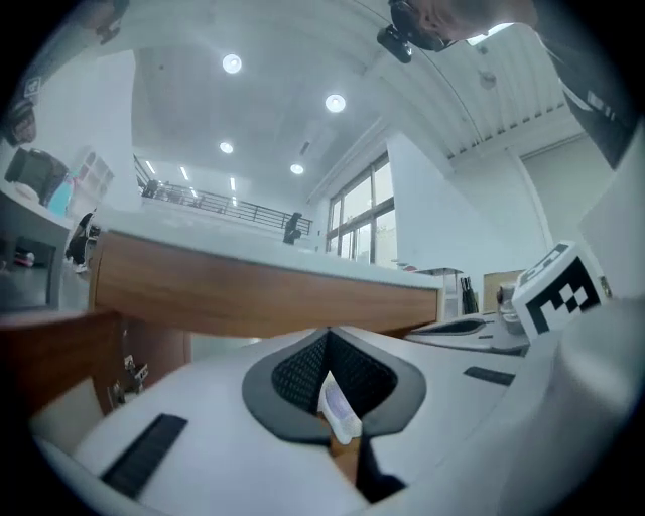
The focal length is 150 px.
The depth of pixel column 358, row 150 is 168.6 inches.
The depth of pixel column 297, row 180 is 254.3 inches.
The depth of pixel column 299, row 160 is 213.8 inches.
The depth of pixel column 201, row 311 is 4.6 inches.
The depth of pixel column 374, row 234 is 156.0 inches.
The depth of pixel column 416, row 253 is 97.4 inches.
